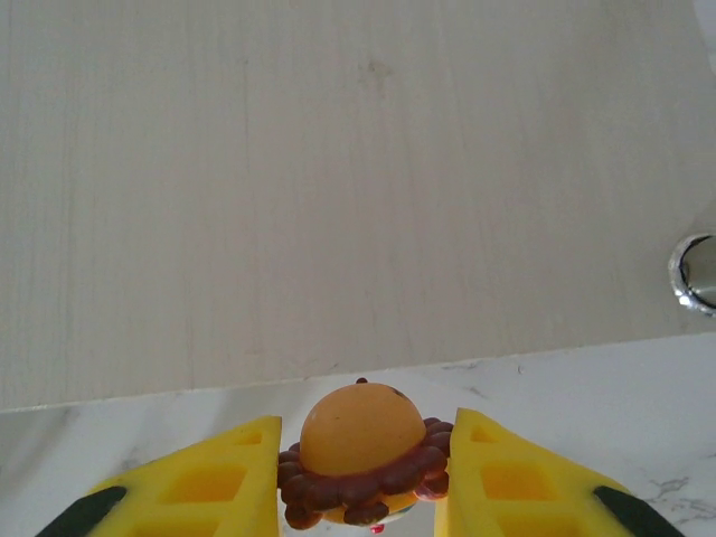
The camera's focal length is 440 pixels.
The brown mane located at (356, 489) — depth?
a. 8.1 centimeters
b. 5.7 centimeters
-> a.
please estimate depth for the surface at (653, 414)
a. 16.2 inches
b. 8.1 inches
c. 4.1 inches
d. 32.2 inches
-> b.
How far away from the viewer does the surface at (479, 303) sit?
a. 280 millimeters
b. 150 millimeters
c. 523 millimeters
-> b.
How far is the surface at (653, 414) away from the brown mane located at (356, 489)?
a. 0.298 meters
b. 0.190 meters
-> b.
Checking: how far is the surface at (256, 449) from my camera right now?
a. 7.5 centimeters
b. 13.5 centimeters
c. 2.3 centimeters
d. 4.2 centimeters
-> a.
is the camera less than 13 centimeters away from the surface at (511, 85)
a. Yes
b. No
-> b.
